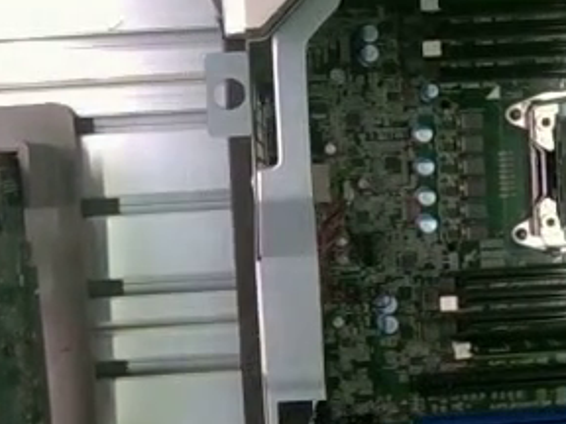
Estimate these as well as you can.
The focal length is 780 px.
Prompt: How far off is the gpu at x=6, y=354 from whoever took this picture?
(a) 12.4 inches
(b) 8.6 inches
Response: (a) 12.4 inches

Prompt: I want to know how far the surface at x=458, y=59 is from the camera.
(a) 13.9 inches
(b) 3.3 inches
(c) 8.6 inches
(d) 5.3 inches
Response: (a) 13.9 inches

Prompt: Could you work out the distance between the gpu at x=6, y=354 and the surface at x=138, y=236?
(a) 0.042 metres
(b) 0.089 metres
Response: (b) 0.089 metres

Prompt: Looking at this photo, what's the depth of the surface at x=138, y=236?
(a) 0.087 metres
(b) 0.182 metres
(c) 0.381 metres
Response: (c) 0.381 metres

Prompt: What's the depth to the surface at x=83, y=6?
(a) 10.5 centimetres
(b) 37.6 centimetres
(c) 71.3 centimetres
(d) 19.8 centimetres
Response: (b) 37.6 centimetres

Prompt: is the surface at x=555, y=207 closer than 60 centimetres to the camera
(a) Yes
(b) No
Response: (a) Yes

